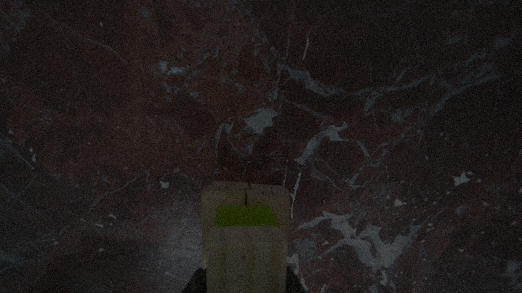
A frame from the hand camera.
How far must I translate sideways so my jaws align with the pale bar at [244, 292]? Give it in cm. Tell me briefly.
About 0.2 centimeters to the right.
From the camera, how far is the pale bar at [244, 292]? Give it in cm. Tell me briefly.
It's about 7.4 centimeters away.
